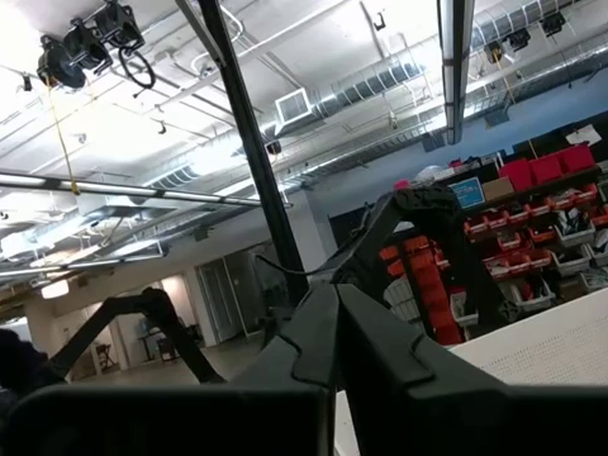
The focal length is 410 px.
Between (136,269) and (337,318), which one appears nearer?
(337,318)

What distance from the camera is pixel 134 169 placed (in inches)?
190.98

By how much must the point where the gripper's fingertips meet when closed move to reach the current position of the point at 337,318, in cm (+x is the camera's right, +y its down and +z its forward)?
(-0.1, -0.1, -2.4)

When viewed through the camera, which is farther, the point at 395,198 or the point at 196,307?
the point at 196,307

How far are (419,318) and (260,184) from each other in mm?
2425

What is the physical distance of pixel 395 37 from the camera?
4055 mm

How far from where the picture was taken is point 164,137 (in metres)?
4.436

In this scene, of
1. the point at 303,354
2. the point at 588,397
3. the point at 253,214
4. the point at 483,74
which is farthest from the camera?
the point at 253,214

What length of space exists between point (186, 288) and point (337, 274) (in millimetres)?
5440

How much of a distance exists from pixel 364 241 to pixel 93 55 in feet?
9.238

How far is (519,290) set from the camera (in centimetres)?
232.5

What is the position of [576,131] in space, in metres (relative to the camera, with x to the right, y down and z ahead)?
(3.326, -1.181, 5.072)

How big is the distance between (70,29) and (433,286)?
3023 mm

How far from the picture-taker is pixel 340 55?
4.096 meters

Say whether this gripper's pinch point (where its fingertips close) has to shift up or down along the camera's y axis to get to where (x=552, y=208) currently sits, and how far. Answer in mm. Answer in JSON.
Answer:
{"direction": "up", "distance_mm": 124}

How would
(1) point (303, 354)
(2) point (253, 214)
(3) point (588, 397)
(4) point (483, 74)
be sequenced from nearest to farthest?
1. (3) point (588, 397)
2. (1) point (303, 354)
3. (4) point (483, 74)
4. (2) point (253, 214)

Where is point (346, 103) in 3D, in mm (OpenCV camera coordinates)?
(470, -1394, 4617)

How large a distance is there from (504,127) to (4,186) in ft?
17.965

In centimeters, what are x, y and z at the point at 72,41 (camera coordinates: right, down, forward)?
(-152.5, -123.1, 265.0)

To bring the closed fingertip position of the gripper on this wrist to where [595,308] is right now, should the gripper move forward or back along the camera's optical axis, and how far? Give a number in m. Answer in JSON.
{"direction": "forward", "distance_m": 0.333}

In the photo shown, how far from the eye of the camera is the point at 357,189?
592.7 cm

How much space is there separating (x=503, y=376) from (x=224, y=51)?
2.632 ft

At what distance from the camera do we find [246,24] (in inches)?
129.46

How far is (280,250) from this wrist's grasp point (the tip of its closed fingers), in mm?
754

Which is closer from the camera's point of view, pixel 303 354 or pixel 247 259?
pixel 303 354

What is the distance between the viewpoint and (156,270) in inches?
225.10

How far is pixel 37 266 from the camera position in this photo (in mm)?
5447
